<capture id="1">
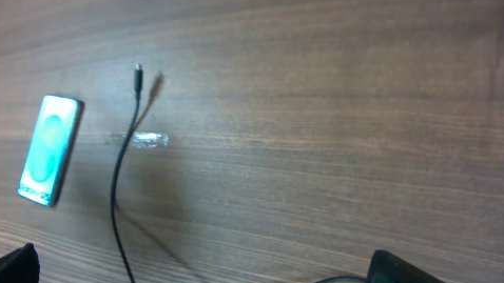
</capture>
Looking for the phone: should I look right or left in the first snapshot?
left
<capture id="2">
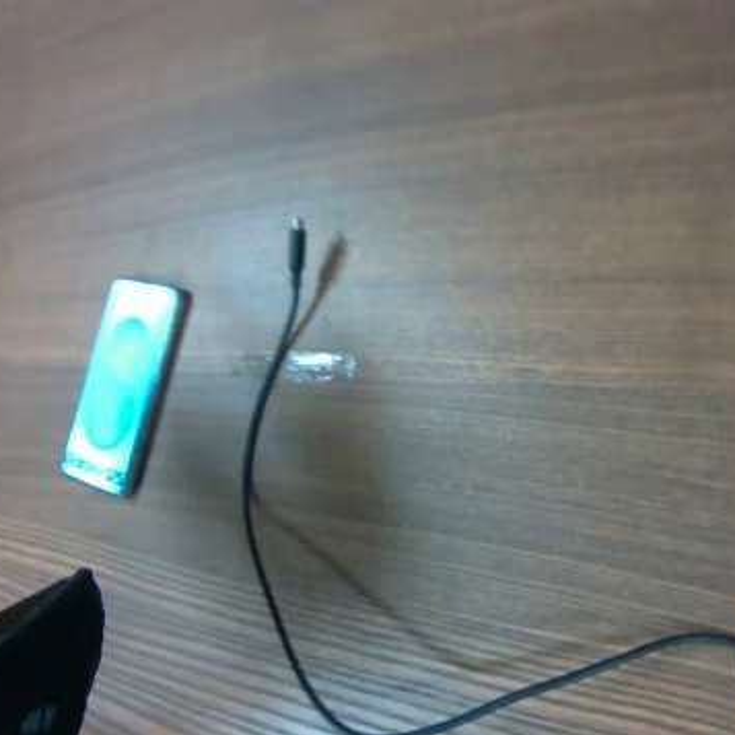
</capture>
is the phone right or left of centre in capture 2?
left
